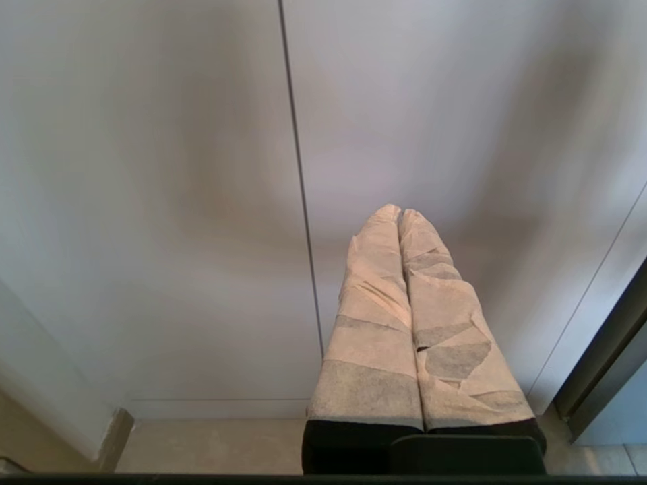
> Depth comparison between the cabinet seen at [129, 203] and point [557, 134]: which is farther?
It's the cabinet seen at [129, 203].
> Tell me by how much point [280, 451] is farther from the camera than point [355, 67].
Roughly 540 mm.
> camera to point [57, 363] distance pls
Close to 850 mm.
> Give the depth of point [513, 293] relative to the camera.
Estimated at 730 mm.
